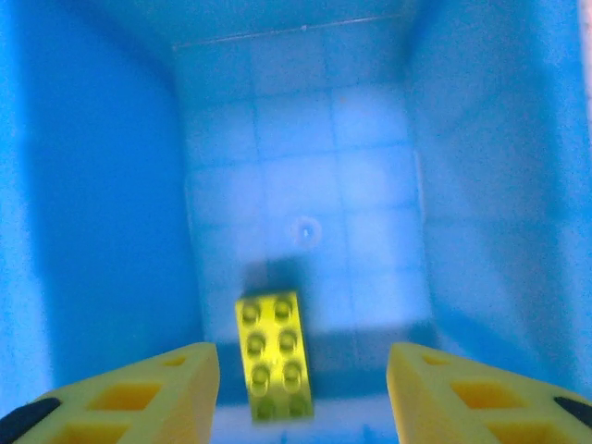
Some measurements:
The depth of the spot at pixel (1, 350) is 10 centimeters.
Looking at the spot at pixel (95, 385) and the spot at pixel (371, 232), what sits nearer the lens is the spot at pixel (95, 385).
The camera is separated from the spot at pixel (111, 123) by 14 centimeters.
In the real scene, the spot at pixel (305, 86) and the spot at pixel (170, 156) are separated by 8 centimeters, point to point.
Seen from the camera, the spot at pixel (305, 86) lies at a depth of 20 centimeters.
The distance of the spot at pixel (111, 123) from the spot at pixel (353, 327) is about 15 centimeters.
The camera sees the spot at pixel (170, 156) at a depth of 19 centimeters.
